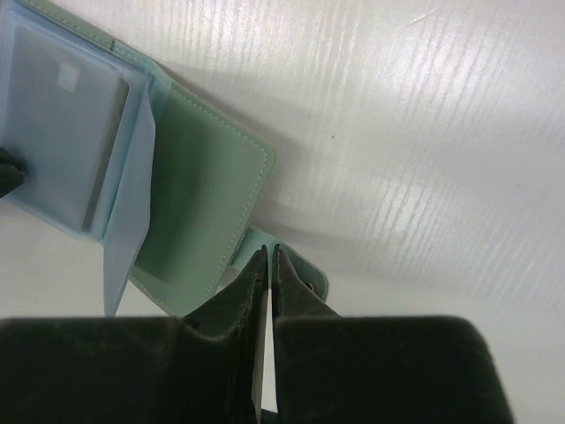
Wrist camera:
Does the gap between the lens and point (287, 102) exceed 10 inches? no
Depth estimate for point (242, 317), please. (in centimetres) 8.1 centimetres
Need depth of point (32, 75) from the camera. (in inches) 6.2 inches
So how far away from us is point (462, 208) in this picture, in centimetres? 16.7 centimetres
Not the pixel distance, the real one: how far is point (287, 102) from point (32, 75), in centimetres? 11.7 centimetres
